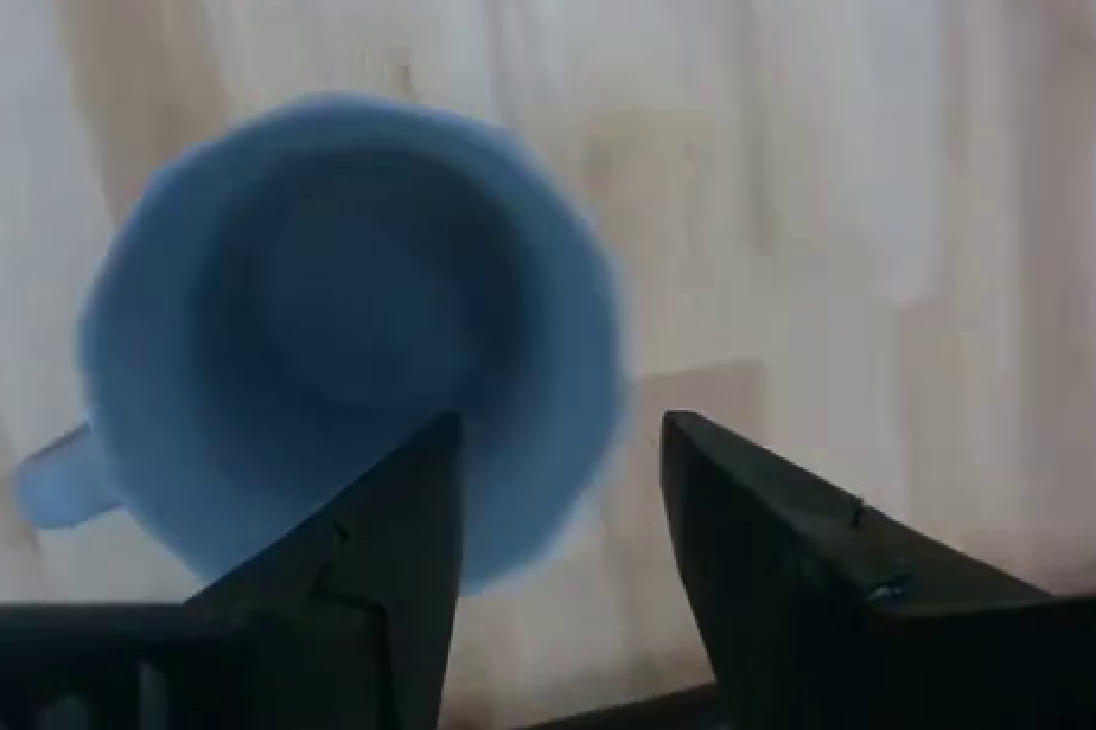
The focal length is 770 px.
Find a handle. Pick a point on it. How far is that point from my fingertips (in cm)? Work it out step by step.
Where the fingertips would meet: at (561, 438), depth: about 10.9 cm
Handle: at (62, 482), depth: about 21.5 cm
Ahead = object depth - fingertip depth = 21.5 - 10.9 = 10.6 cm
Right of the fingertips: about -13.0 cm
Down from the fingertips: about 3.1 cm
Total distance = sqrt(ahead^2 + right^2 + down^2) = sqrt(10.6^2 + (-13.0)^2 + 3.1^2) = 17.1 cm
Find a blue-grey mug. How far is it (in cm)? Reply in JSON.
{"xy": [352, 287], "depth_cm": 20.9}
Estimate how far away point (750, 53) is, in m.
0.217
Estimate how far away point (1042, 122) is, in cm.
22.9
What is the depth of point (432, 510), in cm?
8.1
